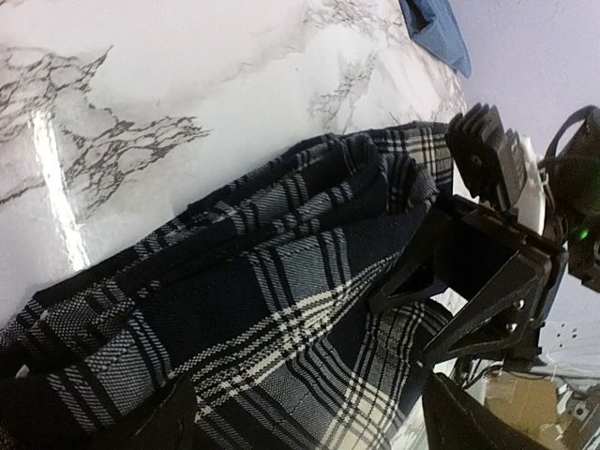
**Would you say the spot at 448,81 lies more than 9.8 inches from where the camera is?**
yes

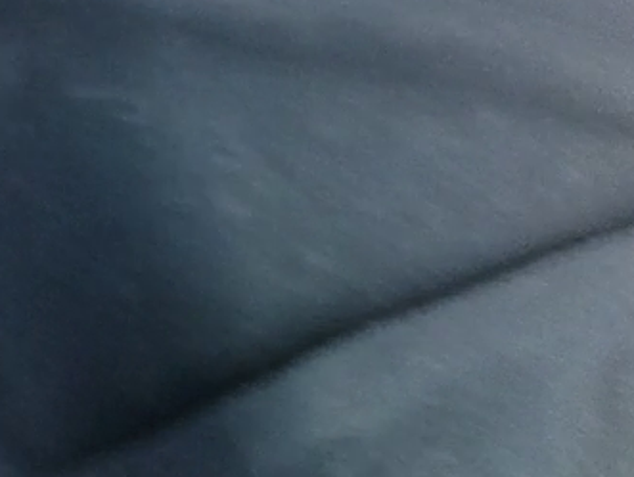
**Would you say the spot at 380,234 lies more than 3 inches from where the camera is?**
yes

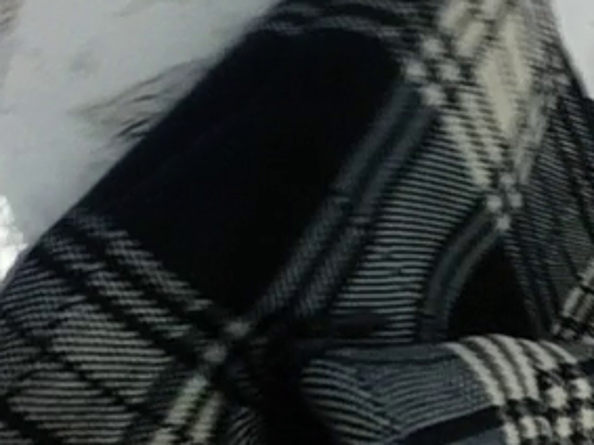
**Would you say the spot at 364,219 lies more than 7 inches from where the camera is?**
no

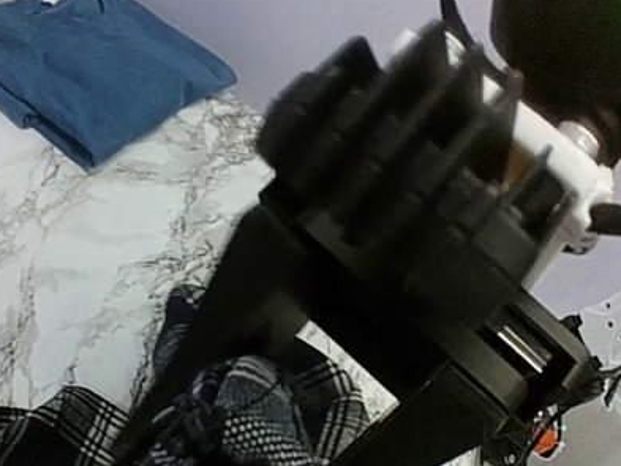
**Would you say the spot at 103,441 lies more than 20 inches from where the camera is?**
no

